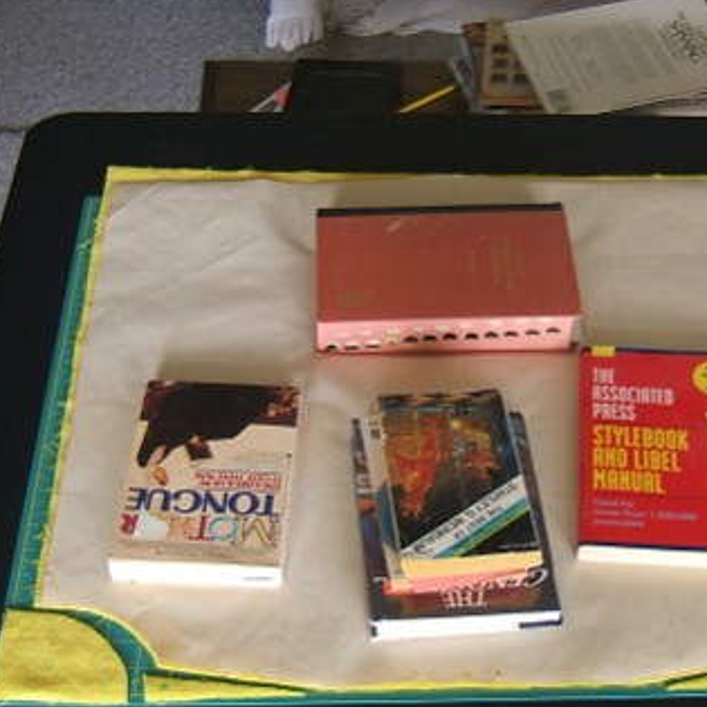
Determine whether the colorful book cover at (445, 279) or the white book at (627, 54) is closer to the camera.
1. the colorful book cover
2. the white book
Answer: 1
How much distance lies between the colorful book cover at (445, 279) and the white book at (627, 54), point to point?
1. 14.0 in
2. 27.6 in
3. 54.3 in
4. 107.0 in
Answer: 2
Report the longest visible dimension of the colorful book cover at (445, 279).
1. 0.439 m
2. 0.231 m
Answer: 2
